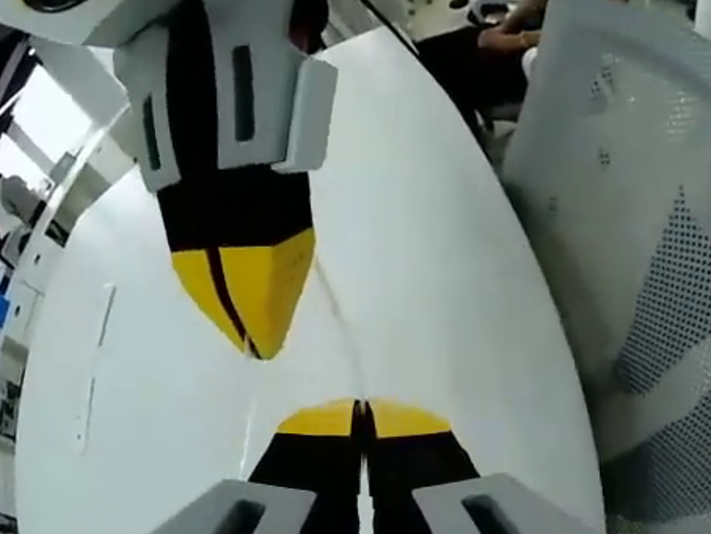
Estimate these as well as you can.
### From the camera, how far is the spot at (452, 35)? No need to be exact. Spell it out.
Eighty-four centimetres

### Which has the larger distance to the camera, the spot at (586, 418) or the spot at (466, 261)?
The spot at (466, 261)

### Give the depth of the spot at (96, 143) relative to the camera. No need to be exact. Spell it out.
Two hundred forty-five centimetres

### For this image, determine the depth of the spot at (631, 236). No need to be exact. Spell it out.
Fourteen centimetres

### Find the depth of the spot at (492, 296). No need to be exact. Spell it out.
Twenty-one centimetres

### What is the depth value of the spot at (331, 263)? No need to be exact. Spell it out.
Twenty-nine centimetres

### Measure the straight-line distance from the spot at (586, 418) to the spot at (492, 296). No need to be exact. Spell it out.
Eleven centimetres

